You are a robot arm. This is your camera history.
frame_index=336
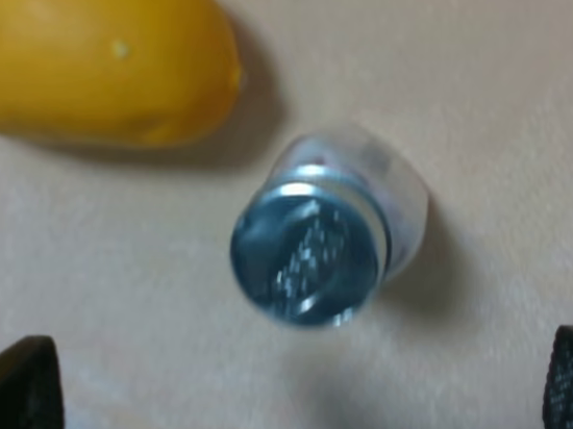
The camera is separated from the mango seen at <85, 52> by 14.8 centimeters.
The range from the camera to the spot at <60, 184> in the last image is 22.2 centimeters.
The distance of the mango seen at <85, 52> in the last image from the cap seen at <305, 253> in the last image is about 7.4 centimeters.
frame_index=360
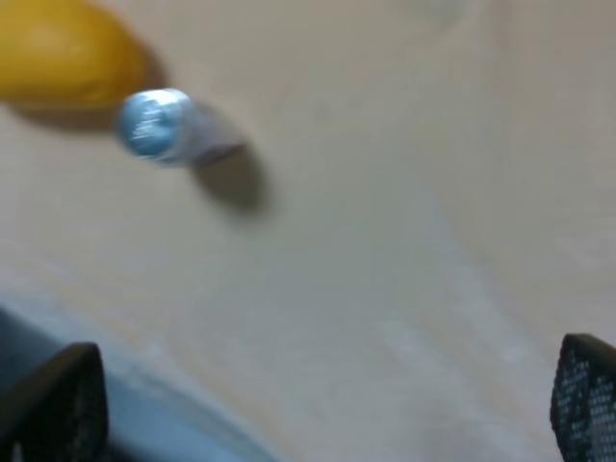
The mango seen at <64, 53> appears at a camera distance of 29.5 centimeters.
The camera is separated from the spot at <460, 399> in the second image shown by 34.4 centimeters.
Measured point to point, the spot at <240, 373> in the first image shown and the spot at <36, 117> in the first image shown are 11.4 centimeters apart.
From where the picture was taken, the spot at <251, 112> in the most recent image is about 34.0 centimeters away.
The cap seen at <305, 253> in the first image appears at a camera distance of 11.5 centimeters.
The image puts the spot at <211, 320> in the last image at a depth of 36.0 centimeters.
